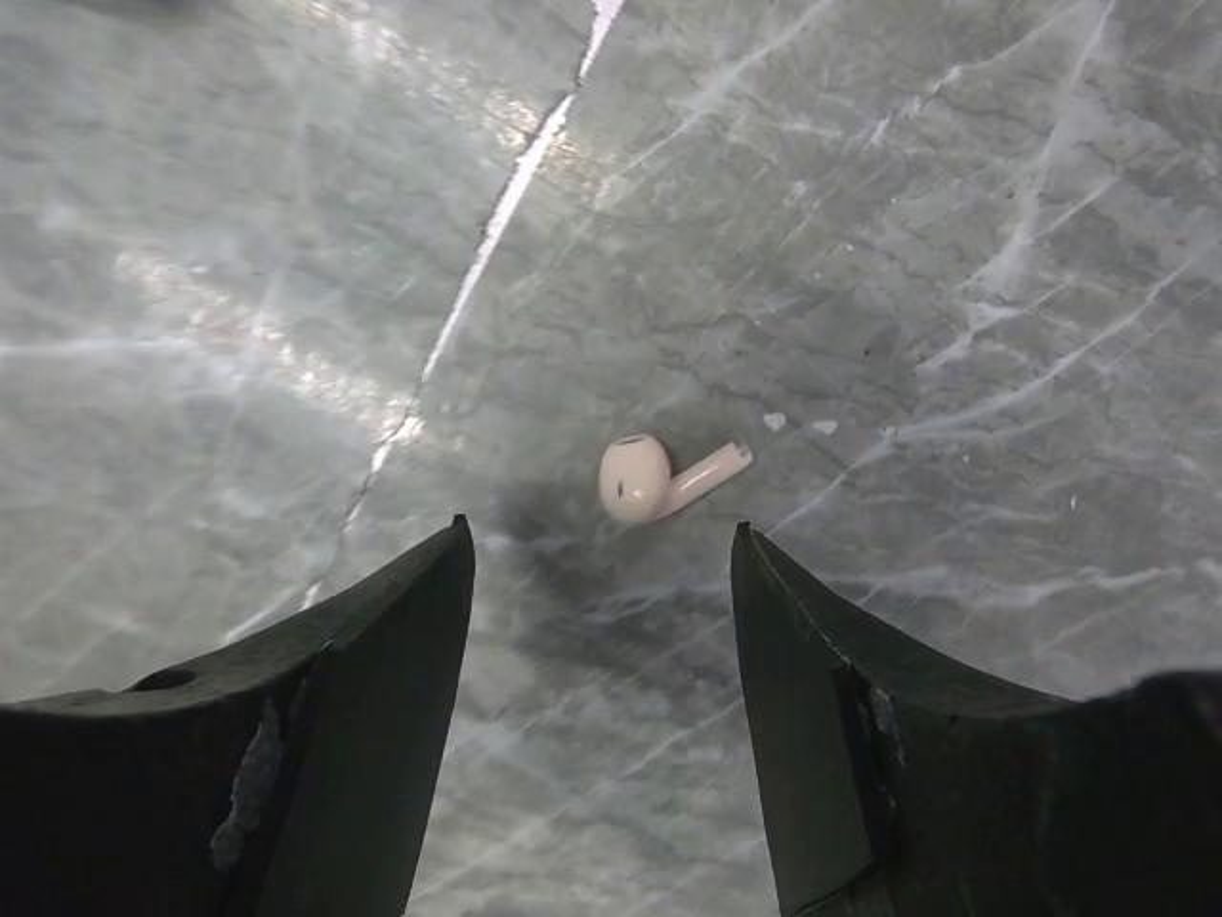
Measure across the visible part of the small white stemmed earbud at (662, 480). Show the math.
Real size ≈ 2.7 cm
Edges: (600, 480), (726, 480)
Apparent size = 726 - 600 = 126 px
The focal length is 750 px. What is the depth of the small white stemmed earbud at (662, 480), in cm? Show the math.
Distance from the camera = focal length · real size / apparent size = 750 · 2.7 / 126 = 16.1 cm
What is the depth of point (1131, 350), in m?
0.151
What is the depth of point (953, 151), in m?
0.144
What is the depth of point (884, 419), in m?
0.157
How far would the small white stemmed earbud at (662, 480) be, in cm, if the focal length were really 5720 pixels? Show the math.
Distance from the camera = focal length · real size / apparent size = 5720 · 2.7 / 126 = 122.6 cm
